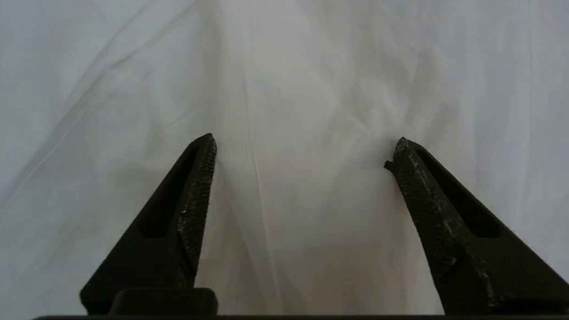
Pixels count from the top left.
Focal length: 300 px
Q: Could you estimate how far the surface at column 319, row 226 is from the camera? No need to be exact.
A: Looks like 13 cm.
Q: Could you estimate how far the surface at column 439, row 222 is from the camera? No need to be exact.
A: The surface at column 439, row 222 sits about 9 cm away.
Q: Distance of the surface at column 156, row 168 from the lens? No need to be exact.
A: About 14 cm.
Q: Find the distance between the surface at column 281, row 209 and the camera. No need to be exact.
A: Depth: 13 cm.
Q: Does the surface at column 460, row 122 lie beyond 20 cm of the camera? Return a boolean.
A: False
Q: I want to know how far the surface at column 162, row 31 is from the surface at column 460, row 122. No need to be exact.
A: About 15 cm, straight-line.
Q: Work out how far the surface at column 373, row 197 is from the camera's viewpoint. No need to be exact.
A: Its depth is about 13 cm.
